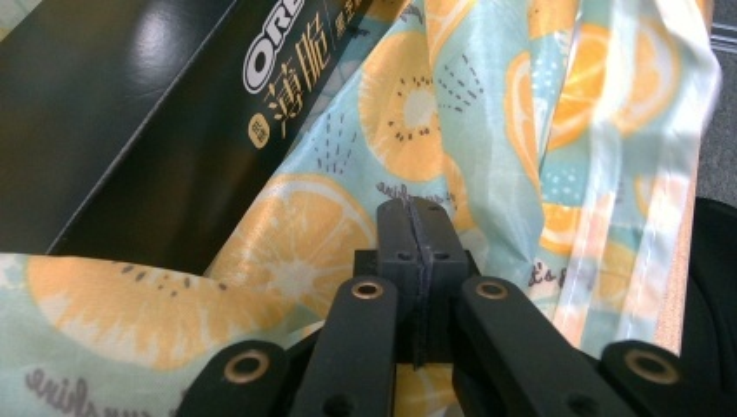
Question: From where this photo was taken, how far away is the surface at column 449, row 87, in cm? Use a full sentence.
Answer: The surface at column 449, row 87 appears at a camera distance of 11.0 centimeters.

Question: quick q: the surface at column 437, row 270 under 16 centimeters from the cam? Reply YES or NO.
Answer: YES

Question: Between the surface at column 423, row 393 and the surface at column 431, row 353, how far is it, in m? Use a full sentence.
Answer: As the crow flies, the surface at column 431, row 353 to the surface at column 423, row 393 is 0.010 meters.

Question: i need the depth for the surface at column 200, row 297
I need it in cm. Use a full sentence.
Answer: The surface at column 200, row 297 sits 7.4 centimeters from the camera.

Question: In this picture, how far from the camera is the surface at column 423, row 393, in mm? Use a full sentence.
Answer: In camera coordinates, the surface at column 423, row 393 has a depth of 83 millimeters.

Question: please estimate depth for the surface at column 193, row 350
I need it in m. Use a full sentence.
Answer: The distance from the camera to the surface at column 193, row 350 is 0.067 meters.

